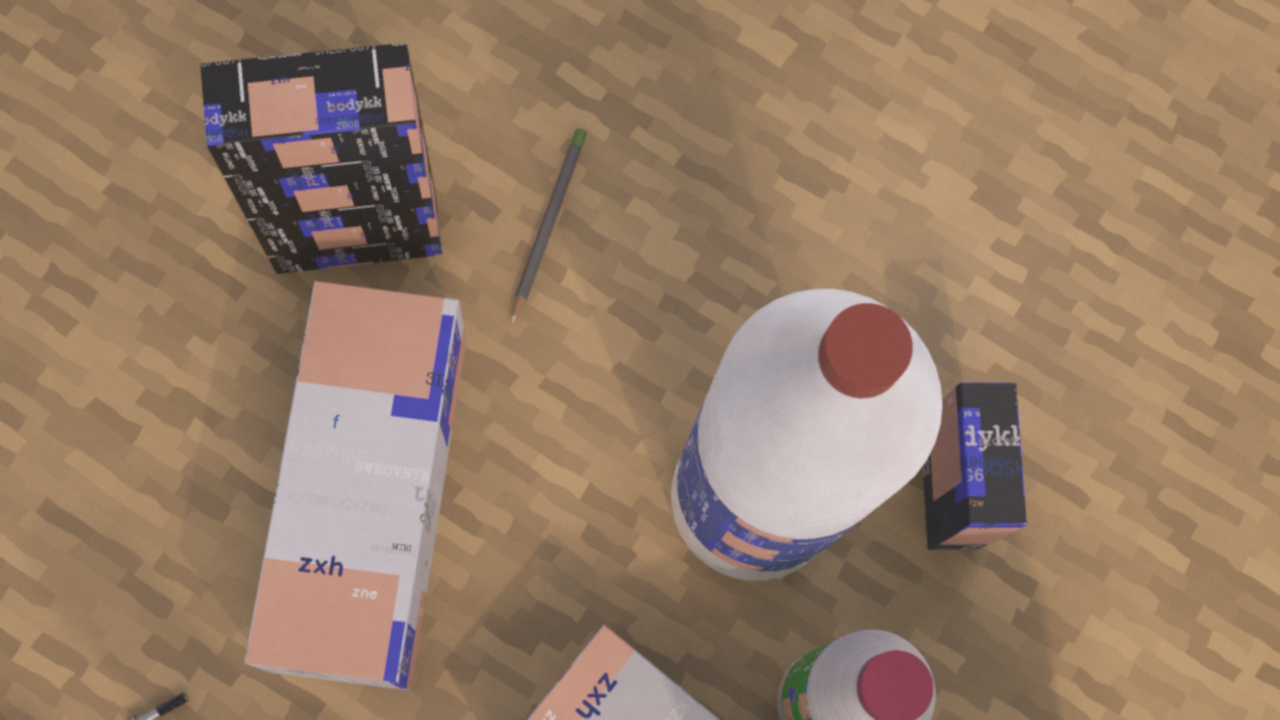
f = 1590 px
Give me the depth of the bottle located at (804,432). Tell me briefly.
Approximately 22.7 in.
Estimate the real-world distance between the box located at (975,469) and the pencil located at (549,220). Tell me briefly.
It's about 10.5 in.
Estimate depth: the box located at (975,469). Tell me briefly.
29.9 in.
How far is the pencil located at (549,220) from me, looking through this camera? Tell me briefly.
The pencil located at (549,220) sits about 34.0 in away.
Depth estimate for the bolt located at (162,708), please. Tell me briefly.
Depth: 31.0 in.
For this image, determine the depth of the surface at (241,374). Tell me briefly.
It's 33.1 in away.
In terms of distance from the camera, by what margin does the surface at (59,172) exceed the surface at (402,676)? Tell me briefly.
Depth difference is 4.5 in.
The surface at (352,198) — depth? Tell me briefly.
The depth is 30.0 in.
